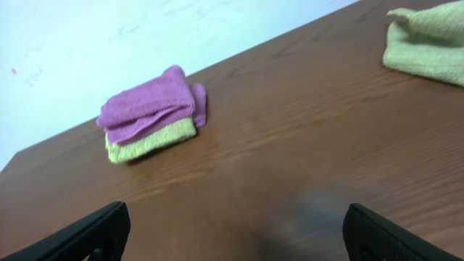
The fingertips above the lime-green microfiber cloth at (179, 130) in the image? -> no
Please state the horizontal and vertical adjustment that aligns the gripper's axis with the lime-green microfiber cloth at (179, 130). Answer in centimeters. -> 8.8 cm to the left; 9.5 cm down
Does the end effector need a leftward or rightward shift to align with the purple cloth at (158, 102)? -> left
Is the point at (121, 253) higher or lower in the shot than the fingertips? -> lower
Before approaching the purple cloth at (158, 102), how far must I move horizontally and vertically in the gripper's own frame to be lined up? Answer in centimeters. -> 11.6 cm to the left; 4.8 cm down
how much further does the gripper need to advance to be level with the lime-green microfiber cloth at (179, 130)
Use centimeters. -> 27.1 cm
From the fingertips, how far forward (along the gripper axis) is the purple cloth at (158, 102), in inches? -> 10.8 in
